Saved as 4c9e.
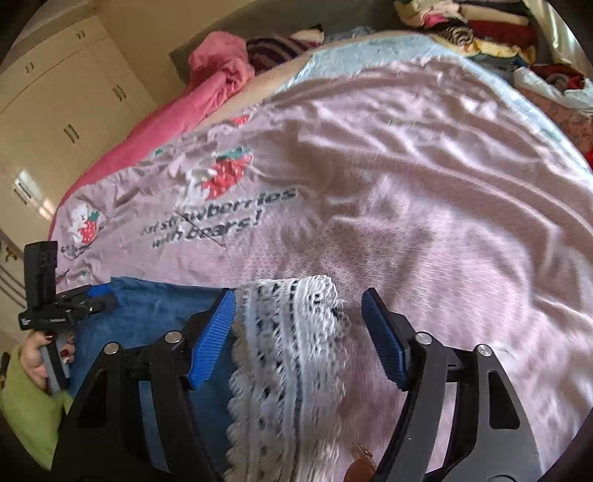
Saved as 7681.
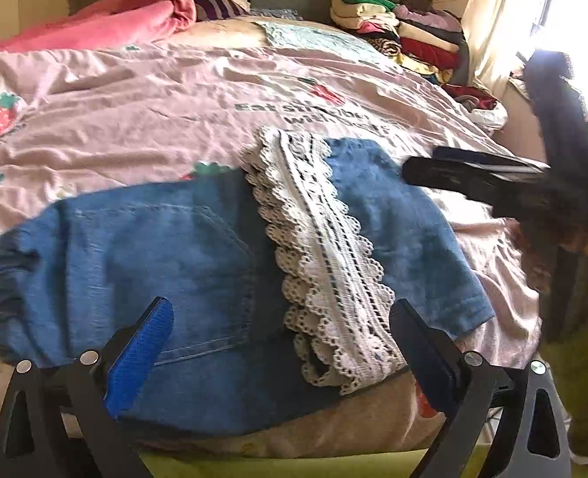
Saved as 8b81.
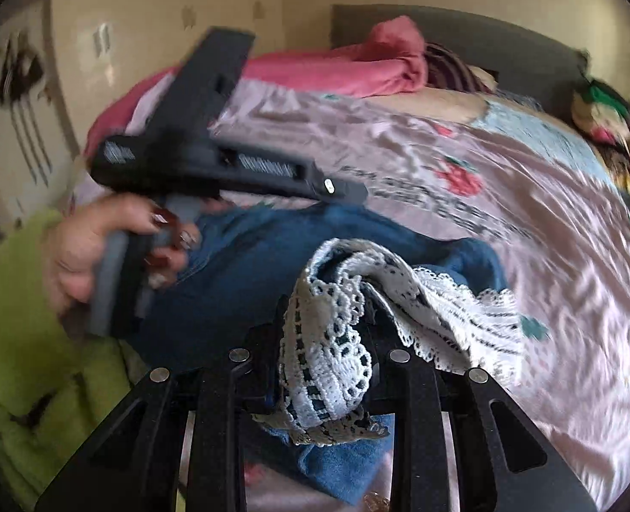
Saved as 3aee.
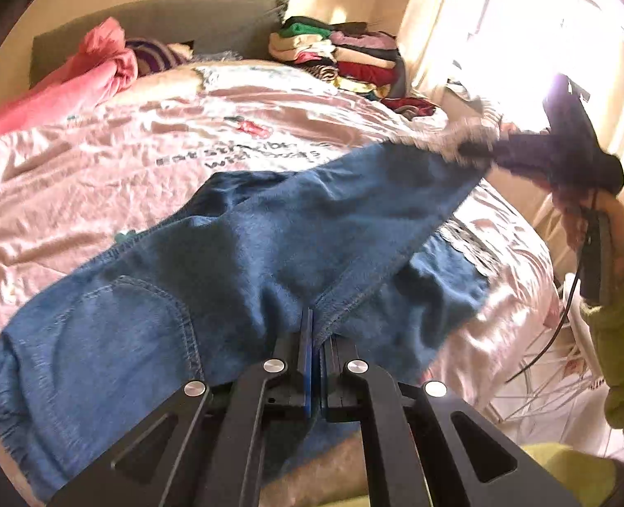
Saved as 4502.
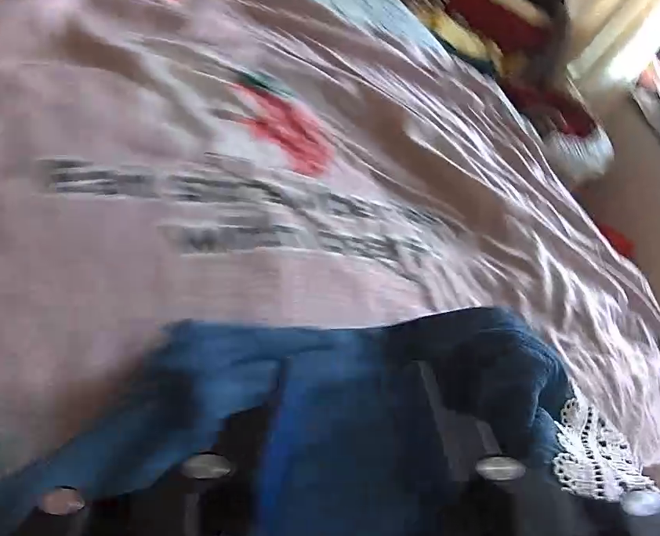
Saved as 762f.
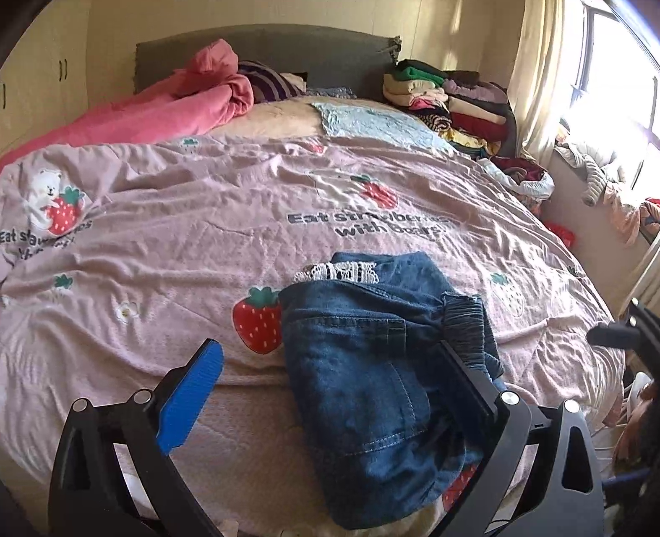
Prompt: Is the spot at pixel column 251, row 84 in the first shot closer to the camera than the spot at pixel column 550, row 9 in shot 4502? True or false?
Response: True.

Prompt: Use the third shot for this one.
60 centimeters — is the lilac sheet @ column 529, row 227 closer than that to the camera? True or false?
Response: True.

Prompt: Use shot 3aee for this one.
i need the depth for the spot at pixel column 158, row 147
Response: 29.5 centimeters.

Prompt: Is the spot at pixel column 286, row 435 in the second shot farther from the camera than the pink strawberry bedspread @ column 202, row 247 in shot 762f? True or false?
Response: False.

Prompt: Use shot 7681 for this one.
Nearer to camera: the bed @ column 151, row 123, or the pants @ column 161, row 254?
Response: The pants.

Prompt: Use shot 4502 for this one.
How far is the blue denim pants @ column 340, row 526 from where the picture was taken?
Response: 13.4 centimeters.

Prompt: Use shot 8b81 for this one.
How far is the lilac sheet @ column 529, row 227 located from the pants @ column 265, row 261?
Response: 32.7 centimeters.

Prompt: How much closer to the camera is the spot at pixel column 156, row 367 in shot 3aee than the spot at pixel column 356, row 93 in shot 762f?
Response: 159.4 centimeters.

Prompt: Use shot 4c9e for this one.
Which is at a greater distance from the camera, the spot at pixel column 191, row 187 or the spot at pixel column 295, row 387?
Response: The spot at pixel column 191, row 187.

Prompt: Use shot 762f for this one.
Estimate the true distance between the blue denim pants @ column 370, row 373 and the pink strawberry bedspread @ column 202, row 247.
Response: 23.6 centimeters.

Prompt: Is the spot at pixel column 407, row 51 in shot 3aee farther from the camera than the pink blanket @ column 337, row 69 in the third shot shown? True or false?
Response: True.

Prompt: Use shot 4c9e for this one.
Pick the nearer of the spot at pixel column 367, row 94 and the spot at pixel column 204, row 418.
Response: The spot at pixel column 204, row 418.

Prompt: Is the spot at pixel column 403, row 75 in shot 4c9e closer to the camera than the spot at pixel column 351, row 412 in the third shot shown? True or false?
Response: False.

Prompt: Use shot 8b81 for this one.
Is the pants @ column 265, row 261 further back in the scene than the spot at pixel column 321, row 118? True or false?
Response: False.

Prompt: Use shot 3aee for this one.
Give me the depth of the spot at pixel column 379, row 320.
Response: 17.6 centimeters.

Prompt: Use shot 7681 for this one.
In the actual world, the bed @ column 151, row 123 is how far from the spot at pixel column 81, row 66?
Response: 30.3 centimeters.

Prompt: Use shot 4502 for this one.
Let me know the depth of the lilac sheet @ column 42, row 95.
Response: 20.8 centimeters.

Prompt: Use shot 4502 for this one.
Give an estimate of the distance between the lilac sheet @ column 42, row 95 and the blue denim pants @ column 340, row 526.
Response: 24.0 centimeters.

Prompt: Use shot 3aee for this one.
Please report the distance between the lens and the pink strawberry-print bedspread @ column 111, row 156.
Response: 25.9 centimeters.

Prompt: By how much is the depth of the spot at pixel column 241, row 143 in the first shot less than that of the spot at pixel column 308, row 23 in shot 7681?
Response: 96.2 centimeters.

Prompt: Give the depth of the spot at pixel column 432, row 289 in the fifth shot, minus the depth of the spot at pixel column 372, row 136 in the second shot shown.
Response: -5.5 centimeters.

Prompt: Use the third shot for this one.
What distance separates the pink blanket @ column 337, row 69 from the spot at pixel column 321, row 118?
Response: 42.0 centimeters.

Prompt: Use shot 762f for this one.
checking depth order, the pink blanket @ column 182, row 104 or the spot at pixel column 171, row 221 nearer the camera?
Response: The spot at pixel column 171, row 221.

